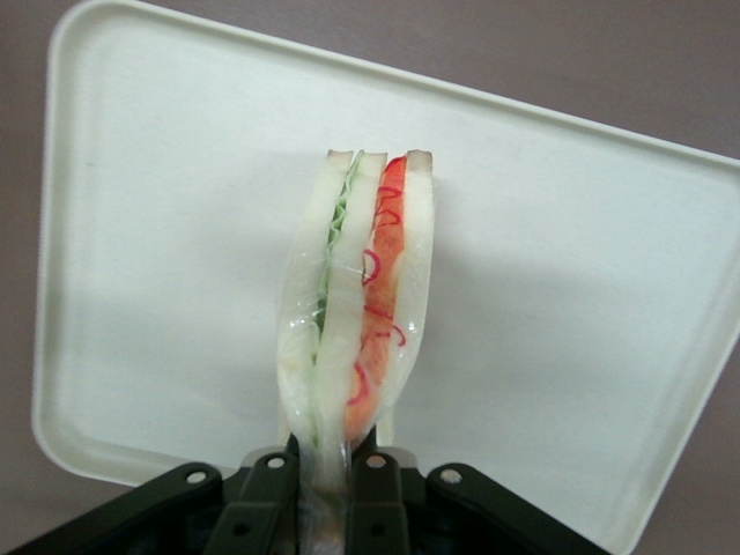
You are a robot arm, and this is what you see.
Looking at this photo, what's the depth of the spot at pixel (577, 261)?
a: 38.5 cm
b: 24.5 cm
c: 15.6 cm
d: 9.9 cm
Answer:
b
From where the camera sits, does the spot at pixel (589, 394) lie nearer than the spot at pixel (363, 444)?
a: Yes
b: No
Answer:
b
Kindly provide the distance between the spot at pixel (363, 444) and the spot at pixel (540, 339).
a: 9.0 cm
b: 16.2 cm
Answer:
b
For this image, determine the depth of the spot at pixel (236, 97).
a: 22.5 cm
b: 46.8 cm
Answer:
a
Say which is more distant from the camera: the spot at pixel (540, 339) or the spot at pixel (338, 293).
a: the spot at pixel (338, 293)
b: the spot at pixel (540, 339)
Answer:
b
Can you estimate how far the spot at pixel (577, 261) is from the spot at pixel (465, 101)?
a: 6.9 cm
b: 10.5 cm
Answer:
b
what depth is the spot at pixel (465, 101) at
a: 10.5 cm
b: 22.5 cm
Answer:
b
